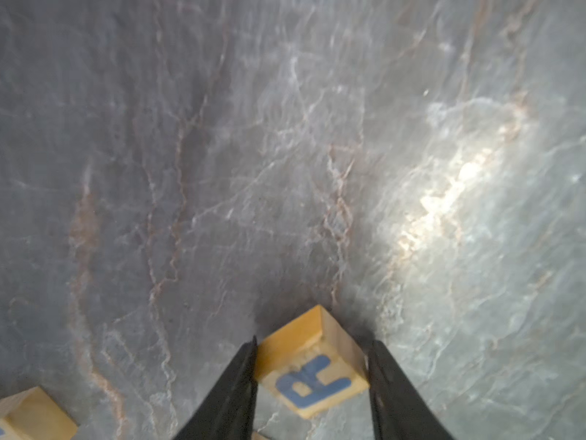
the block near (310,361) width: 0.034 metres
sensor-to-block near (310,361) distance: 0.083 metres
